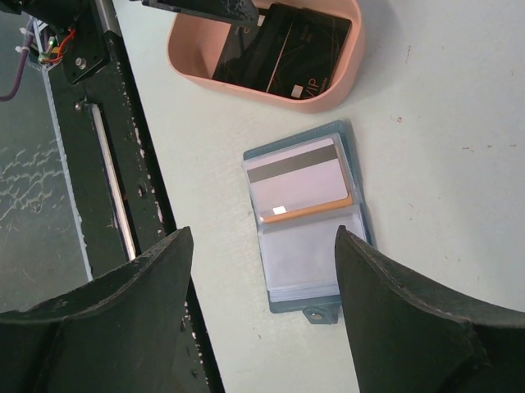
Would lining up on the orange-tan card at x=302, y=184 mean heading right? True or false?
True.
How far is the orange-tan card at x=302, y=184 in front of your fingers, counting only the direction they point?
~128 mm.
